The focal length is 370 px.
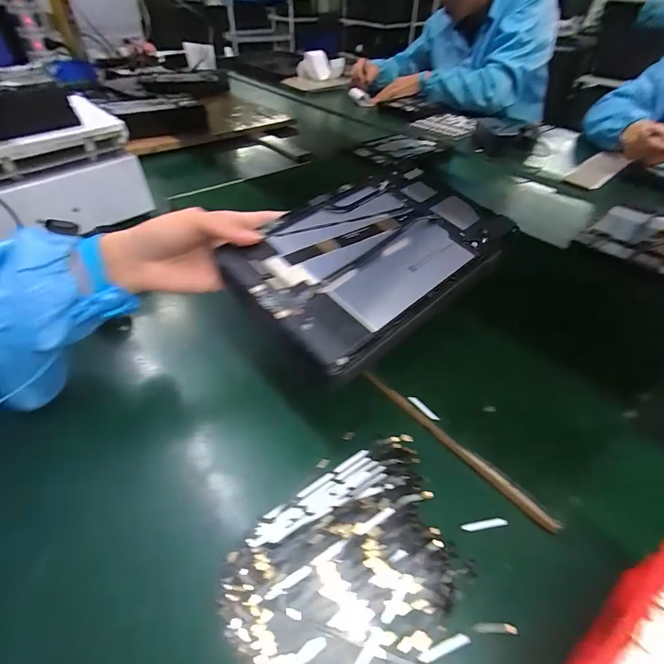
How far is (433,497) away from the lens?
0.291 metres

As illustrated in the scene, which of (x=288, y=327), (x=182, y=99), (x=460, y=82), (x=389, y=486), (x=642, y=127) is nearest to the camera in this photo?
(x=288, y=327)

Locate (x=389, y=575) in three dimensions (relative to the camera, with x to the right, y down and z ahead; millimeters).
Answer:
(39, 166, 252)

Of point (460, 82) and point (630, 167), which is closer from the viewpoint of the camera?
point (630, 167)

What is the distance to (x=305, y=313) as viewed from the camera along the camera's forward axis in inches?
10.61

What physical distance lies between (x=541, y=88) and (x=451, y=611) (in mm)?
1335

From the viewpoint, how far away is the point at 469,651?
0.746ft

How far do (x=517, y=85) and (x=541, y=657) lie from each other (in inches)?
50.42

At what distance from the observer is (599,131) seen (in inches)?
34.11

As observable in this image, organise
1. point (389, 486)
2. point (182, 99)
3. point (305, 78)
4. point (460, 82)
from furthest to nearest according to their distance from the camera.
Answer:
point (305, 78) > point (460, 82) > point (182, 99) > point (389, 486)

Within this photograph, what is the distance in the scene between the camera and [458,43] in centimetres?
115.9

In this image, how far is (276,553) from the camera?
0.261 m

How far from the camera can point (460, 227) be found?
0.337 metres

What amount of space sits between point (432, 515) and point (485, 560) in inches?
1.71

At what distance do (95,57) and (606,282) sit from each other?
71.03 inches

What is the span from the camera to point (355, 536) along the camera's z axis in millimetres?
267

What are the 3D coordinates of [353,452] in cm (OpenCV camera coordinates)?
(1.9, 10.5, 32.2)

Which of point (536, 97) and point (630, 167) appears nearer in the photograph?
point (630, 167)

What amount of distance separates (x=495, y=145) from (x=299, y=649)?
96.2cm

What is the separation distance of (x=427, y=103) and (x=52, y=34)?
1200 millimetres

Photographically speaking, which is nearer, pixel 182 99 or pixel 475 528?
pixel 475 528

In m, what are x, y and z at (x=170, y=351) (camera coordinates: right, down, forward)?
(-0.178, 0.021, 0.406)

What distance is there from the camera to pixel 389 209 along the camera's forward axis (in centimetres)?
35.0
